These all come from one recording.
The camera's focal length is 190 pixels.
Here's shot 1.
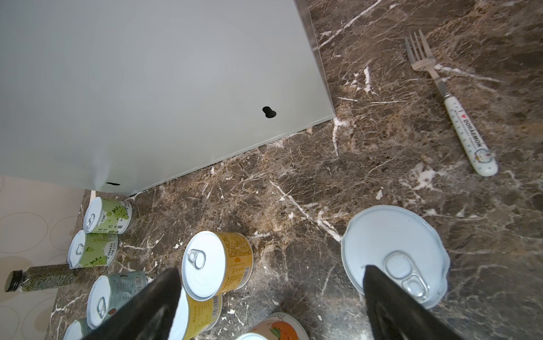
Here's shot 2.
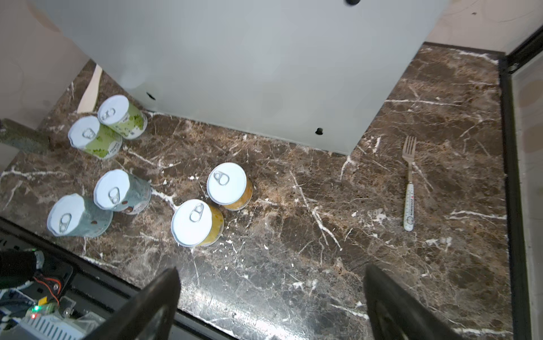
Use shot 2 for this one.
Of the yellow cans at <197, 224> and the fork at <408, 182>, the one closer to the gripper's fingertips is the yellow cans.
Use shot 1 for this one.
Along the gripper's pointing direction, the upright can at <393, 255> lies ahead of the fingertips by 43 millimeters.
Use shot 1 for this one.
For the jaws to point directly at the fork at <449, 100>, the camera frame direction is up.
